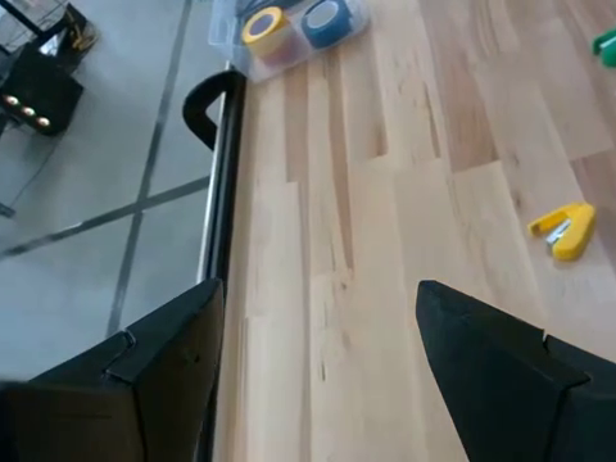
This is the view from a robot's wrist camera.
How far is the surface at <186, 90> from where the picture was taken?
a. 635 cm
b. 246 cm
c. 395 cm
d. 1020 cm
b.
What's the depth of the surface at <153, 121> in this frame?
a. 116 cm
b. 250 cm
b.
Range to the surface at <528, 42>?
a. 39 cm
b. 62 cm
a.
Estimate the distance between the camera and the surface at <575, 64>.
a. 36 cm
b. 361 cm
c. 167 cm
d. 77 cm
a.
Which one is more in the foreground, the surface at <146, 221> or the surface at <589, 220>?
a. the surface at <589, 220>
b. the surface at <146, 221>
a.
